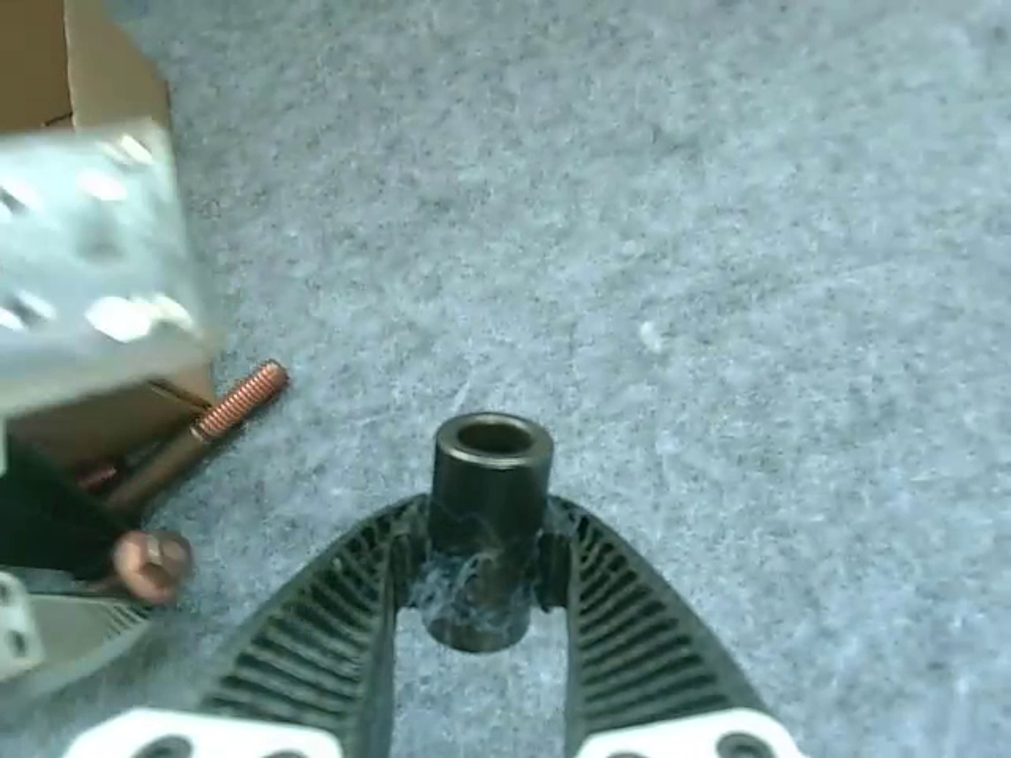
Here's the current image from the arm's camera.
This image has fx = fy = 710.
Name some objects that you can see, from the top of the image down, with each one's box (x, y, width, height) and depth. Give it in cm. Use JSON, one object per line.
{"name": "cardboard box", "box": [0, 0, 215, 467], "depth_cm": 25.2}
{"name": "copper bolt", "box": [104, 360, 185, 158], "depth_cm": 20.5}
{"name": "copper bolt", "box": [76, 463, 42, 30], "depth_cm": 21.0}
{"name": "copper bolt", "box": [112, 531, 81, 74], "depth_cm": 17.7}

